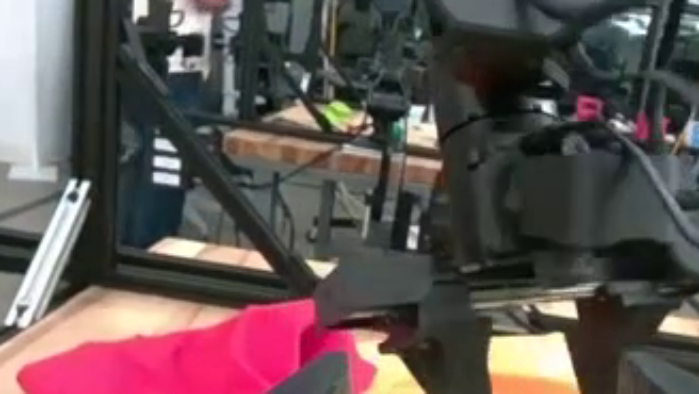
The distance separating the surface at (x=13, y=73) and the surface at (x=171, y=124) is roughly 367.0 centimetres.
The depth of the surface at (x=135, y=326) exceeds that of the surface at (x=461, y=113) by 37.1 centimetres.
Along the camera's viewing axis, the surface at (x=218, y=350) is 49.6 centimetres out.
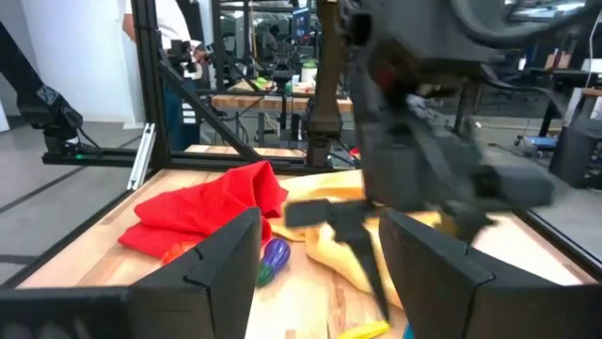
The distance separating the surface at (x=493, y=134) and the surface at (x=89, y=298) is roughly 472.4 centimetres.
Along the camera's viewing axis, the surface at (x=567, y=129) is 283.3 centimetres out.
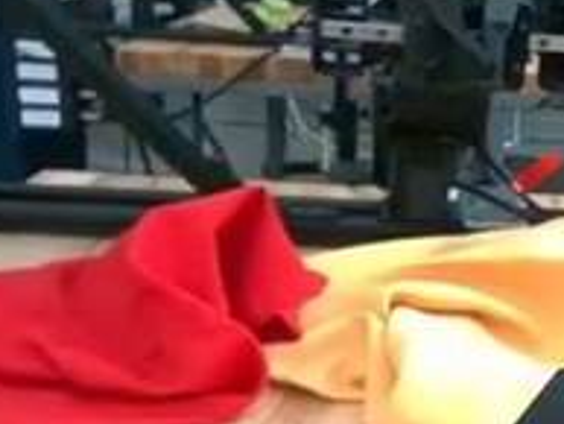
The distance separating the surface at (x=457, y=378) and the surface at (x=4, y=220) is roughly 45.1 centimetres.
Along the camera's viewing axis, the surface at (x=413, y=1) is 58.6 centimetres out.
